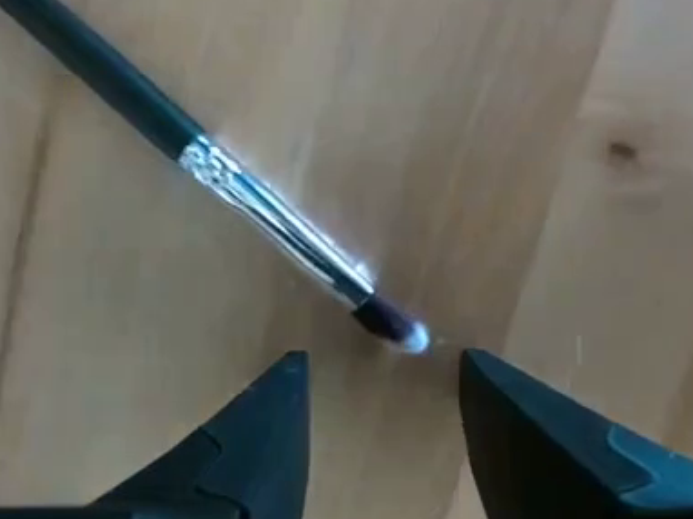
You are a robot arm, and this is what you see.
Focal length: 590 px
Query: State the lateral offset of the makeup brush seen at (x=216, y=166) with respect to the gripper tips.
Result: 1.4 in to the left.
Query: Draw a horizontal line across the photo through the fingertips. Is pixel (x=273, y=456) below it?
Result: Yes.
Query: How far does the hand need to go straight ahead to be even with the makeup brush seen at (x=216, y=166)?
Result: About 0.8 in.
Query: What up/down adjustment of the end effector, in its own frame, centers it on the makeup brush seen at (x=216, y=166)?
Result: 1.4 in up.
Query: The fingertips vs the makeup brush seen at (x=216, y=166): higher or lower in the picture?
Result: Lower.
